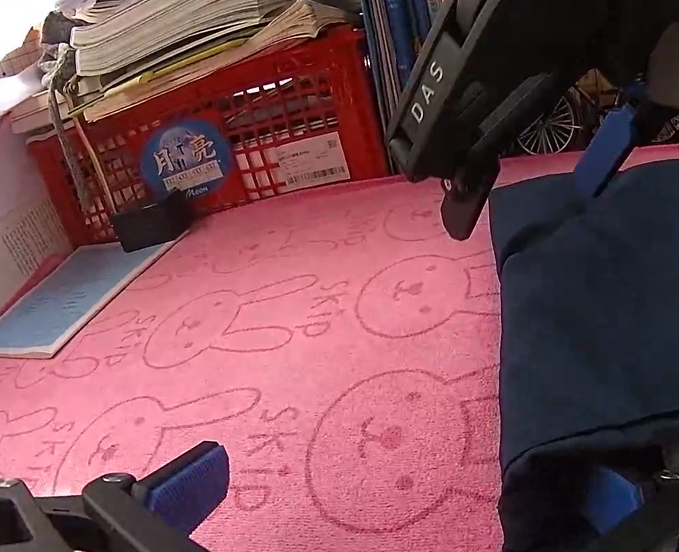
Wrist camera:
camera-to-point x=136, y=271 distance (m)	0.406
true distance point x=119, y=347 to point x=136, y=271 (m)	0.118
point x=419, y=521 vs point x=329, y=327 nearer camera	point x=419, y=521
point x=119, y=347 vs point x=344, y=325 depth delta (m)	0.051
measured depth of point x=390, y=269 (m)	0.289
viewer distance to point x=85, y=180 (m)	0.469
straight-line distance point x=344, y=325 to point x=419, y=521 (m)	0.122
